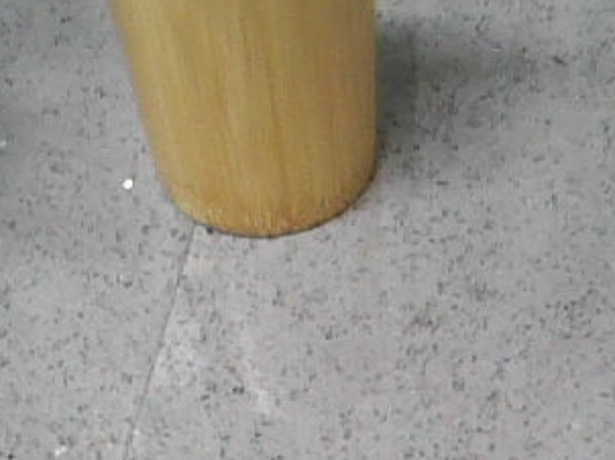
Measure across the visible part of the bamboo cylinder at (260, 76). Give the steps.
True size: about 7.4 cm
Edges: (133, 76), (375, 76)
Size in pixels = 375 - 133 = 242 px
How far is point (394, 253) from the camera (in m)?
0.345
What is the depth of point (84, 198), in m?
0.360
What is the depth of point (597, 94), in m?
0.384
